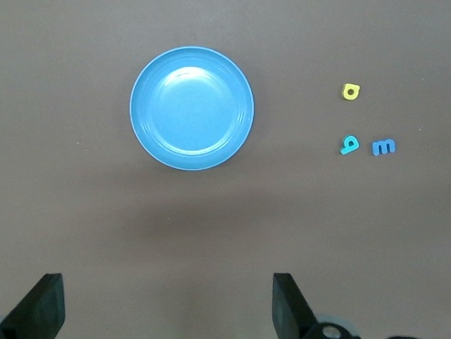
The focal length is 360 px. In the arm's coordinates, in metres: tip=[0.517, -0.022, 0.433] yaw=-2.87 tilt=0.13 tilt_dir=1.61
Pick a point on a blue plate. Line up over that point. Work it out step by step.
Blue plate: at (192, 100)
Going straight down, the gripper lands at: (193, 128)
Gap right in the image ≈ -0.002 m
Gap up in the image ≈ 0.046 m
Image right, in the arm's axes = (cos(yaw), sin(yaw)) = (cos(-2.87), sin(-2.87)) = (-0.963, -0.268)
Image up, in the arm's axes = (-sin(yaw), cos(yaw)) = (0.268, -0.963)
Move = gap right × image right + gap up × image up = -0.002 × (-0.963, -0.268) + 0.046 × (0.268, -0.963) = (0.014, -0.044) m
Goal = tip + move = (0.517, -0.022) + (0.014, -0.044) = (0.531, -0.066) m
Length of the move = √(0.014² + (-0.044)²) = 0.046 m
Lined up before moving (within 0.02 m)? 0.046 ≥ 0.02, so no
